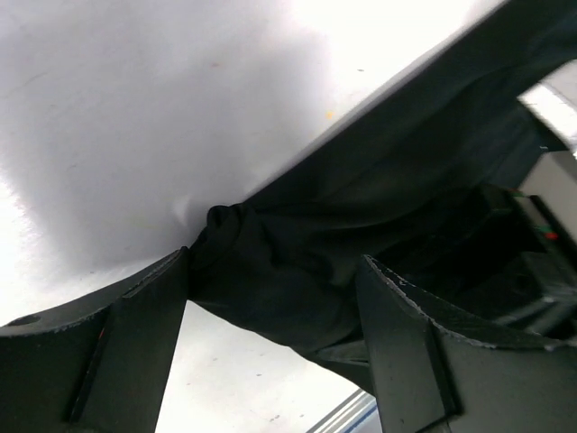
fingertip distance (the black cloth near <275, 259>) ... 0.9 inches
